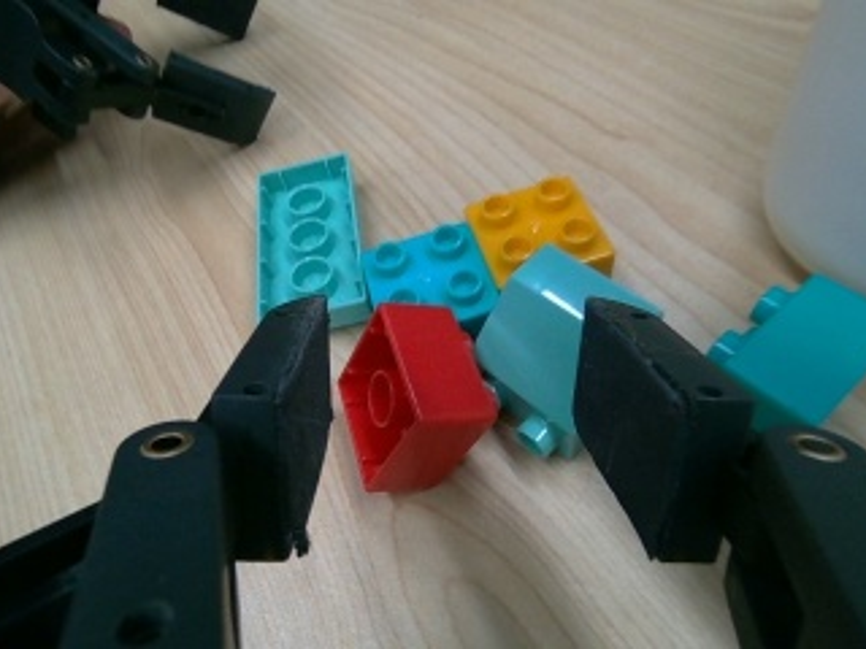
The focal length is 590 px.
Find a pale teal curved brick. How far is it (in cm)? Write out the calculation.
Pixel: (531, 331)
Edges: (513, 414), (599, 273)
Span in pixels = sqrt((599 - 513)^2 + (414 - 273)^2) = 165 px
Physical span ≈ 3.9 cm
Depth = focal length * physical span / span in pixels = 590 * 3.9 / 165 = 13.9 cm
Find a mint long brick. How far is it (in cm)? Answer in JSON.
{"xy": [309, 250], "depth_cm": 17.8}
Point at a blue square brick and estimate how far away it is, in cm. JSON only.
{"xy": [431, 271], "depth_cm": 15.5}
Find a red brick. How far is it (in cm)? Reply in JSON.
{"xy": [409, 393], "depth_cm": 11.7}
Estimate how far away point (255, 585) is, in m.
0.137
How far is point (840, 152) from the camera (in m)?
0.121
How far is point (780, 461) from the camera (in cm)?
6.5
